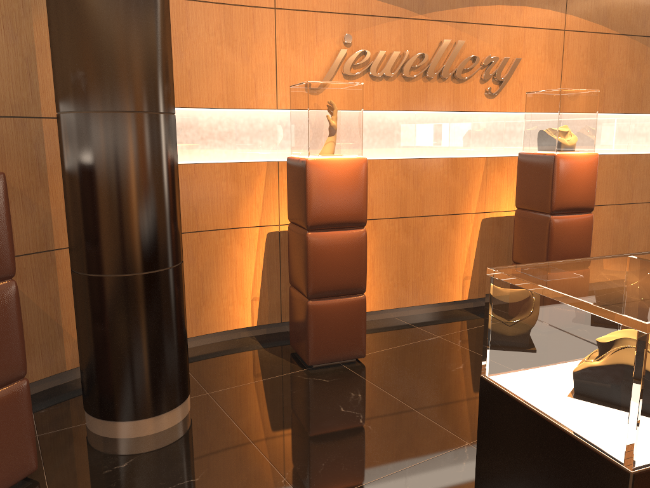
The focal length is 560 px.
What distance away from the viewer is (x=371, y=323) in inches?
198

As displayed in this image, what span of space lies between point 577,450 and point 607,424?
0.47 feet

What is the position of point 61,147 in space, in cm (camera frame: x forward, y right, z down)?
(294, -138, -50)

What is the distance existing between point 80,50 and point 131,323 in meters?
1.41

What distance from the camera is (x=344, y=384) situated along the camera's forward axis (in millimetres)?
3806

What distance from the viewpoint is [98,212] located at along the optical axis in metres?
2.89

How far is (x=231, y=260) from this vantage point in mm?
4476

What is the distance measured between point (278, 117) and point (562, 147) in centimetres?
227

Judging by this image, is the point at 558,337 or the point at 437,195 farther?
the point at 437,195

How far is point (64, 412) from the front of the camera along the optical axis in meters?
3.43

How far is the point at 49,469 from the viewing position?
2.85m

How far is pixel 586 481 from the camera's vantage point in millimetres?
1489

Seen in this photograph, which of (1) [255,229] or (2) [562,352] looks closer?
(2) [562,352]

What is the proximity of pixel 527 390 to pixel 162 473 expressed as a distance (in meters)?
1.94

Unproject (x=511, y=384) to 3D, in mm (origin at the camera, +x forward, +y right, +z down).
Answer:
(1759, 584, 439)

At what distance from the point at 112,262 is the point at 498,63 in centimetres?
380

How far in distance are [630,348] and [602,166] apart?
4.91 meters

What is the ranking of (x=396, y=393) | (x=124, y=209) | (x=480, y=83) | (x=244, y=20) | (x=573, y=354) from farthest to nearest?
(x=480, y=83), (x=244, y=20), (x=396, y=393), (x=124, y=209), (x=573, y=354)

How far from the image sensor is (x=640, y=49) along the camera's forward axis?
5585 millimetres

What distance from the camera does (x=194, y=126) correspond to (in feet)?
13.7

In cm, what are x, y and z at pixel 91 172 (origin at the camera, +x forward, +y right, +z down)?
(285, -118, -36)

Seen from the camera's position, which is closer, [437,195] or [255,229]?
[255,229]

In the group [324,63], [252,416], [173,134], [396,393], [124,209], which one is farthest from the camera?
[324,63]
